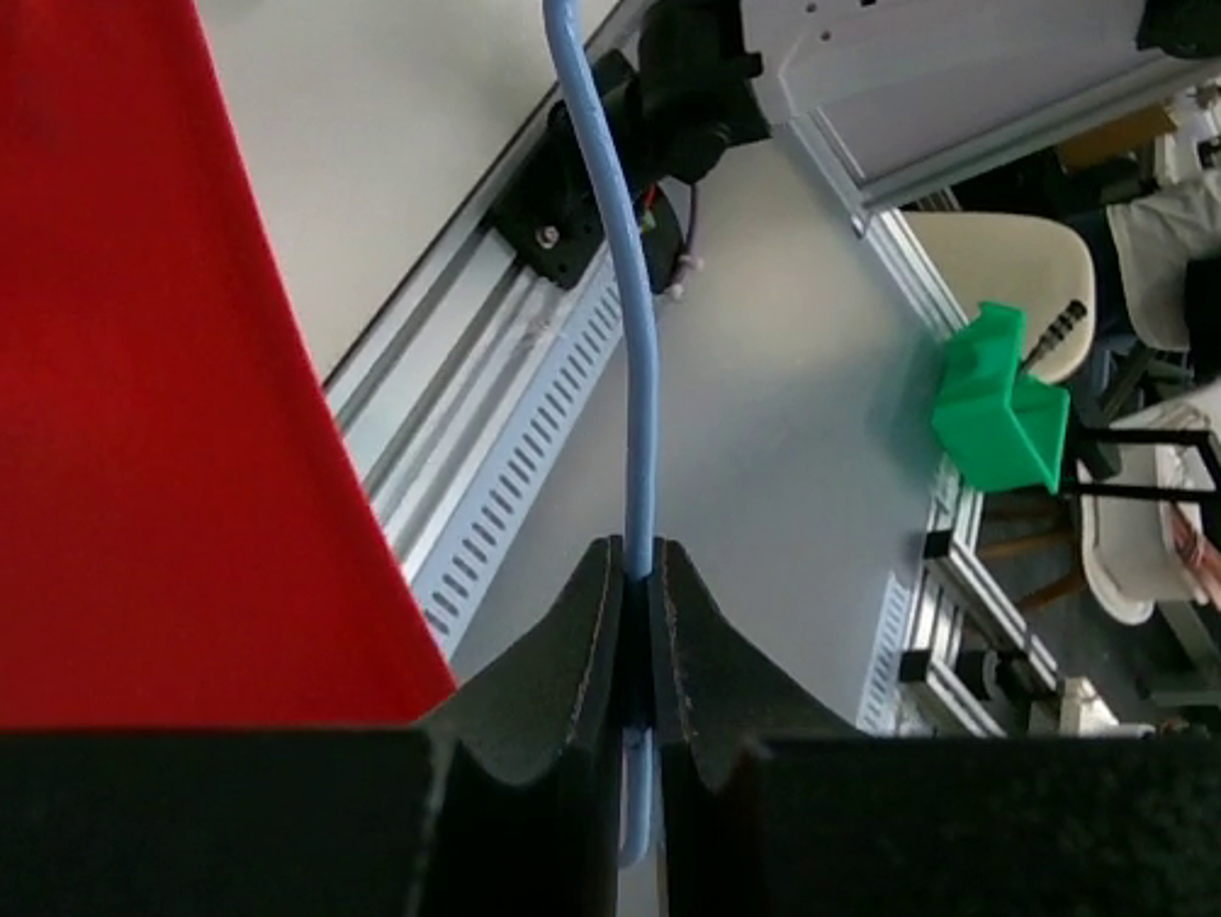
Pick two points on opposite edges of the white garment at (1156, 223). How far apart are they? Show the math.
True size ≈ 18.4 cm
Edges: (1122, 204), (1215, 256)
Apparent size = sqrt((1215 - 1122)^2 + (256 - 204)^2) = 107 px
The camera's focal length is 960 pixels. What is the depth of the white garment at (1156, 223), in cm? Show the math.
Distance = focal length * true size / apparent size = 960 * 18.4 / 107 = 165.1 cm
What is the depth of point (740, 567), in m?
0.67
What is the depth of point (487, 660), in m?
0.50
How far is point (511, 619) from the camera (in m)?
0.52
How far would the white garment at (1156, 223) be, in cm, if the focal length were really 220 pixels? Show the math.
Distance = focal length * true size / apparent size = 220 * 18.4 / 107 = 37.8 cm
